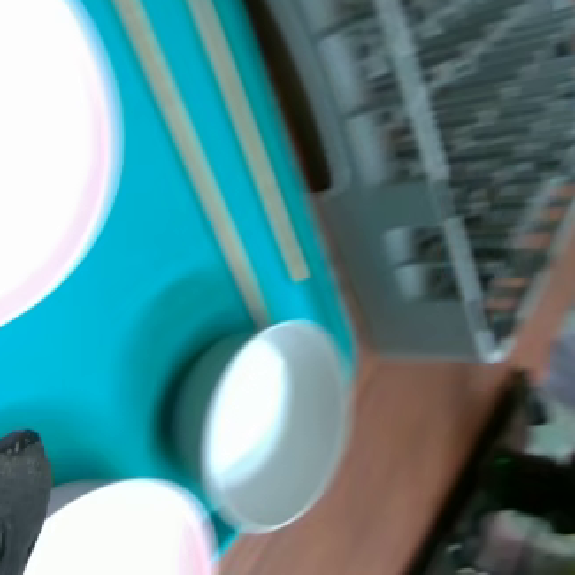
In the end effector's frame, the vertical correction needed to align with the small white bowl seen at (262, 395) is 178 mm down.
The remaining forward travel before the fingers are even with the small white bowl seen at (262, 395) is 233 mm.
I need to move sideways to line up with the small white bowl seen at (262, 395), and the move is 42 mm left.
